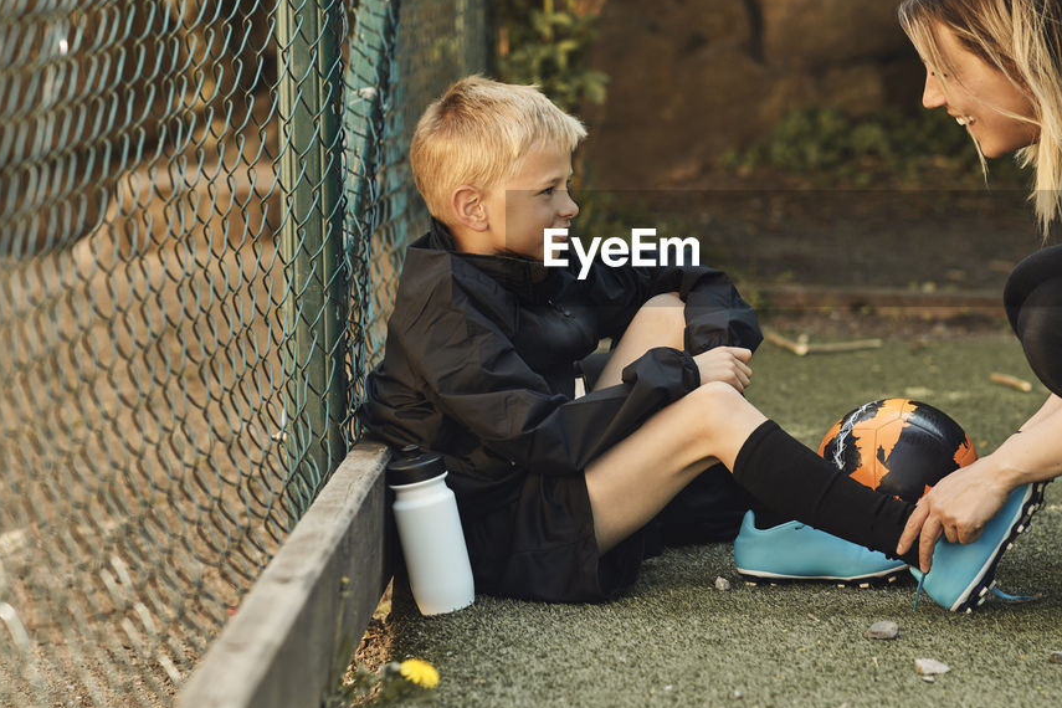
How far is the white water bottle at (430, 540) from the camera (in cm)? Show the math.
Endpoints: (410, 445), (449, 613)
Real size ≈ 32.2 cm
Size in the image = √((449 - 410)² + (613 - 445)²) = 172 px
Focal length ≈ 1530 px
Distance = focal length × real size / size in the image = 1530 × 32.2 / 172 = 286.4 cm
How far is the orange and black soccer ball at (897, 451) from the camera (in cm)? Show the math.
Endpoints: (818, 449), (977, 457)
Real size ≈ 31.9 cm
Size in the image = √((977 - 818)² + (457 - 449)²) = 159 px
Distance = focal length × real size / size in the image = 1530 × 31.9 / 159 = 307.0 cm
